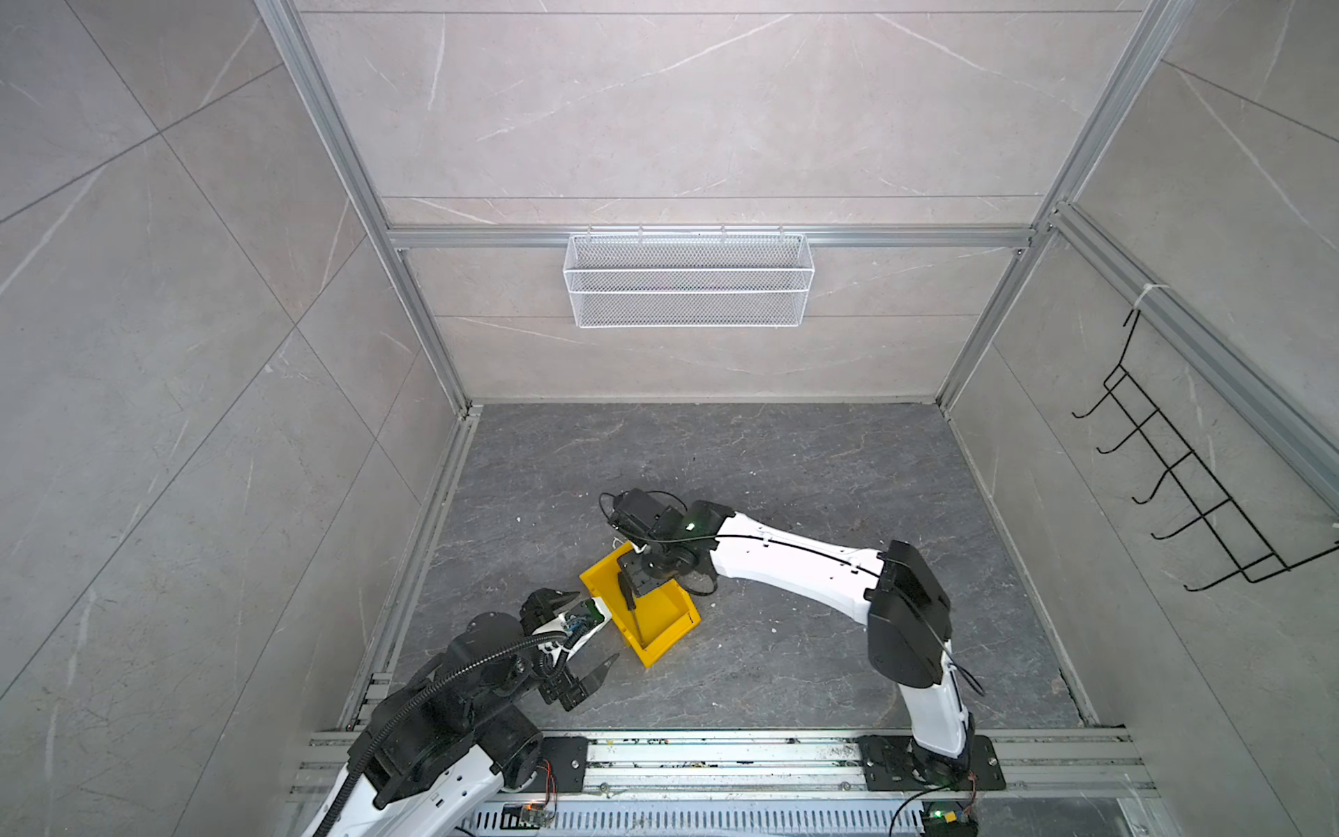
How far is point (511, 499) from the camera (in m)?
1.06
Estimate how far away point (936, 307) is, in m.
1.08
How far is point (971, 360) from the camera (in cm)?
115.5
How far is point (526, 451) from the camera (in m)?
1.14
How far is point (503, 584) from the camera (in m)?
0.94
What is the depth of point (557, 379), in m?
1.22
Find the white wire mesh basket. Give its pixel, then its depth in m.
(768, 276), 0.925 m
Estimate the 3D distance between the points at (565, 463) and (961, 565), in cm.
82.3
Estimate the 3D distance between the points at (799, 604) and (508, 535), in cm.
57.3
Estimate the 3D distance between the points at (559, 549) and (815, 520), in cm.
51.1
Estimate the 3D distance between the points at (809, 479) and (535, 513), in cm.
57.9
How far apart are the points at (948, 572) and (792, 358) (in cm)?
55.6
